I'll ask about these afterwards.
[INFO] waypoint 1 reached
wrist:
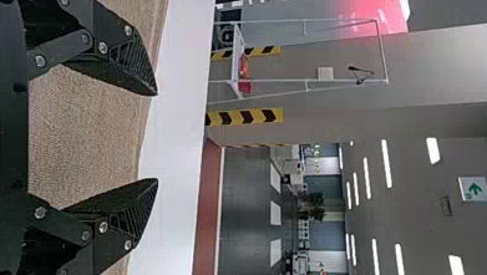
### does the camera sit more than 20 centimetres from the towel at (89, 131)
Yes

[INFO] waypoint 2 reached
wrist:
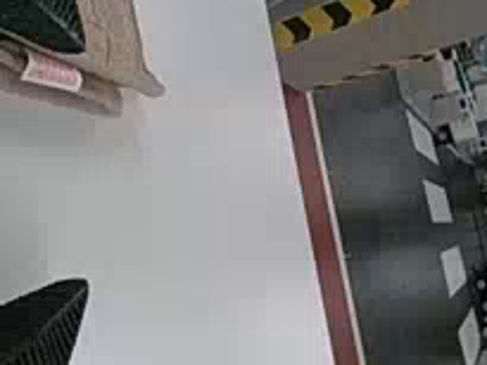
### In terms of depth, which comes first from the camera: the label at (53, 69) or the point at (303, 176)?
The label at (53, 69)

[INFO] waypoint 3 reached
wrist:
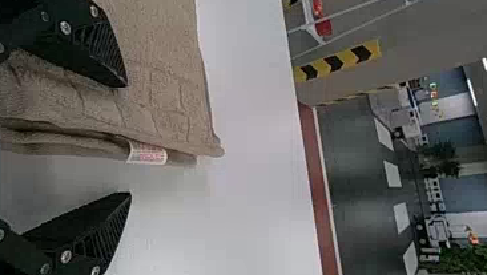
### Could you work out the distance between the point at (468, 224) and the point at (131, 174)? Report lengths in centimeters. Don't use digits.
One thousand five hundred ninety-three centimetres

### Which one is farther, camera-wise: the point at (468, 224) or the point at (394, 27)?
The point at (468, 224)

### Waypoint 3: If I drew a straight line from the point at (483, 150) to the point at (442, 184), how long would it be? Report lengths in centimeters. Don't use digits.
Two hundred eleven centimetres

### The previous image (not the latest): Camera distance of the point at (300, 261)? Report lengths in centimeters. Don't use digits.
Forty-seven centimetres

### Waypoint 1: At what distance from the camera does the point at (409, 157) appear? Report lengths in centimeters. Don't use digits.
Four hundred sixty-six centimetres

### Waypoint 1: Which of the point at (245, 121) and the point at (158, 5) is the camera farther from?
The point at (245, 121)

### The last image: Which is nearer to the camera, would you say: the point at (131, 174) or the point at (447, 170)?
The point at (131, 174)

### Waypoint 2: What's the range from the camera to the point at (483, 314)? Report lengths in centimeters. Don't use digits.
Eight hundred fifty-five centimetres

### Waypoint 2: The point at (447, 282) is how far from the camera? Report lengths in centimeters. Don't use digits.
Six hundred fourteen centimetres

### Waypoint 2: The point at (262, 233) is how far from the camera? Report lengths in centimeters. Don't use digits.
Forty-two centimetres

